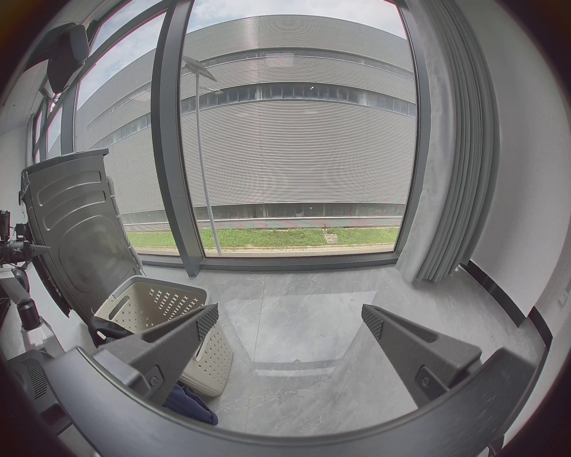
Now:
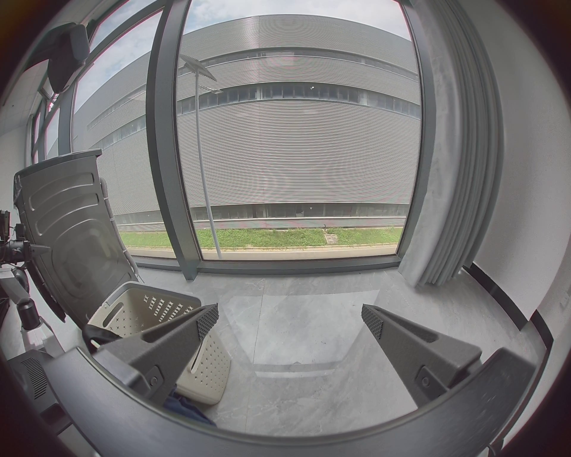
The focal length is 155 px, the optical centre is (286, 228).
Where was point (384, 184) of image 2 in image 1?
[382, 183]
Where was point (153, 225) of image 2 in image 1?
[153, 225]
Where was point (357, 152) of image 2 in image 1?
[355, 152]
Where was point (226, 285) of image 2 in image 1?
[228, 281]
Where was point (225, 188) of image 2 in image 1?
[227, 187]
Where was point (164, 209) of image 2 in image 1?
[169, 207]
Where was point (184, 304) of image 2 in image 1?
[190, 296]
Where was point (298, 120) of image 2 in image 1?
[298, 121]
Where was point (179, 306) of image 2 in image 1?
[185, 299]
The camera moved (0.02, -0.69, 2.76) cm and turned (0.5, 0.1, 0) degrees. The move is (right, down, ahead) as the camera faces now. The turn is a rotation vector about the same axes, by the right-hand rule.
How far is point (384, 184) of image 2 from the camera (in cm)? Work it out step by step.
In image 1: (382, 183)
Lens distortion: too large to triangulate
Estimated depth ≈ 81.5 cm
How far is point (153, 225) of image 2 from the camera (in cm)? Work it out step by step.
In image 1: (153, 225)
Lens distortion: too large to triangulate
Estimated depth ≈ 89.2 cm
